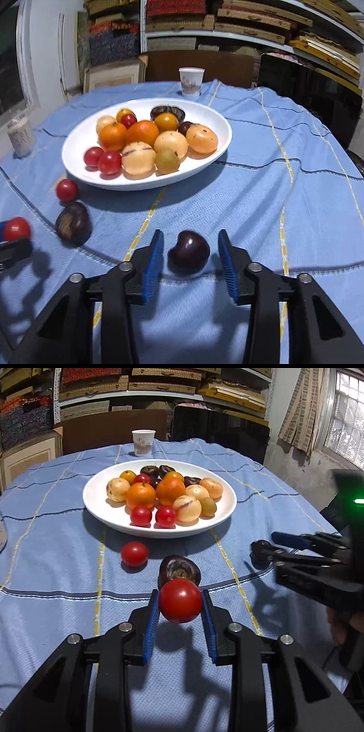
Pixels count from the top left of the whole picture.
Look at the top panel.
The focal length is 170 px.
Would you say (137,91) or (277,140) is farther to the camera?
(137,91)

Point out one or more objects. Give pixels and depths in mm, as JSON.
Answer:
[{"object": "dark plum", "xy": [189, 252], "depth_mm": 110}]

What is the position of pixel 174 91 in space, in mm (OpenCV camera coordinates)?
(-26, -295, 509)

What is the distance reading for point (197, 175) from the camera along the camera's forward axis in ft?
0.711

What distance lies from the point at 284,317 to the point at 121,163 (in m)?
0.230

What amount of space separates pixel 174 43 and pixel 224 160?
134.5cm

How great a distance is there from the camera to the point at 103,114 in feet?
0.974

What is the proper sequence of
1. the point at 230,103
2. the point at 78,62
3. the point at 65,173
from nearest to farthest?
the point at 65,173
the point at 230,103
the point at 78,62

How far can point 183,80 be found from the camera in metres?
0.432

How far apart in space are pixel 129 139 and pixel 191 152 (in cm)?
8.7

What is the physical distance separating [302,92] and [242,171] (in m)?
1.243

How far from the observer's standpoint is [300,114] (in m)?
0.397

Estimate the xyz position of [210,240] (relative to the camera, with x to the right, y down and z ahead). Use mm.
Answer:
(25, 53, 150)

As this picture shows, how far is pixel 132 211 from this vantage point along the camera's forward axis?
17.8 centimetres

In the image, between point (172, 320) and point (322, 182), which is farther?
point (322, 182)

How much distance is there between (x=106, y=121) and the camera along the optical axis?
245 millimetres

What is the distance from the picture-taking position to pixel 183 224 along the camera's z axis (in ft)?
0.541

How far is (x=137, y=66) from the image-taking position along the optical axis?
3.704 feet
